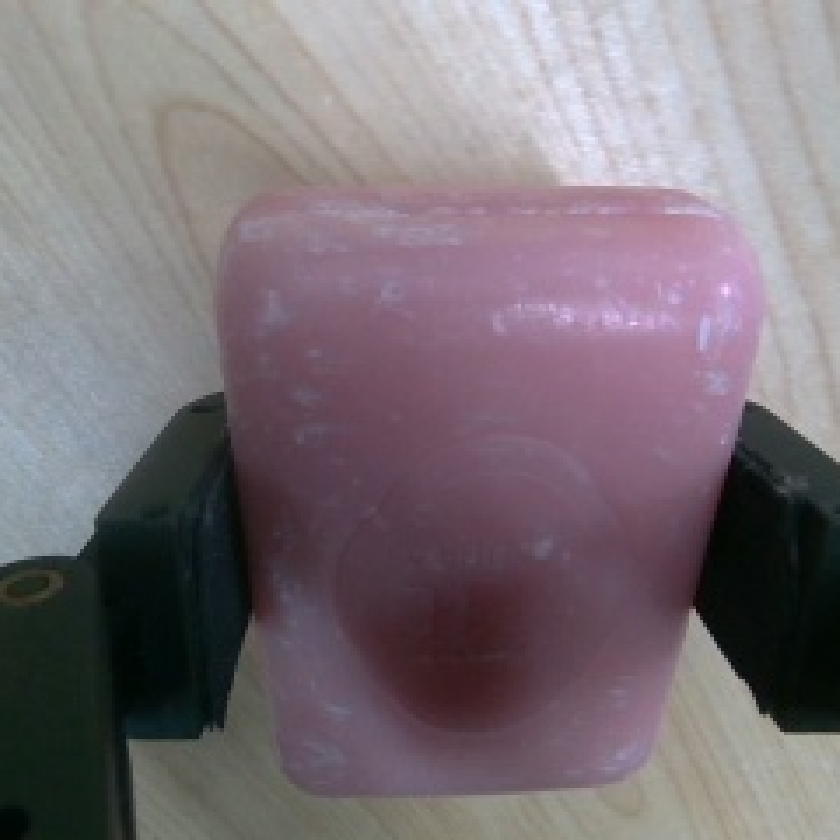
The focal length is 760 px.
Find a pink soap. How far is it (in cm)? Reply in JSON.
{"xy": [491, 341], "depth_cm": 6.5}
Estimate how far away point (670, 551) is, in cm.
7.8
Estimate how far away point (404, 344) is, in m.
0.065
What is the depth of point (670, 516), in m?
0.076
